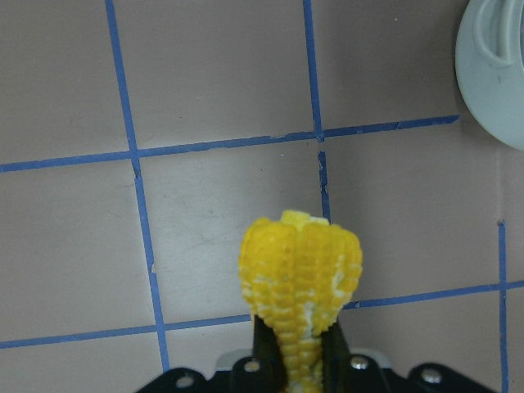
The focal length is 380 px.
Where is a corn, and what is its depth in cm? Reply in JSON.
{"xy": [299, 261], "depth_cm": 14.2}
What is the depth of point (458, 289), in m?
0.53
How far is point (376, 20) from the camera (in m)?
0.47
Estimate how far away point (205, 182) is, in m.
0.49
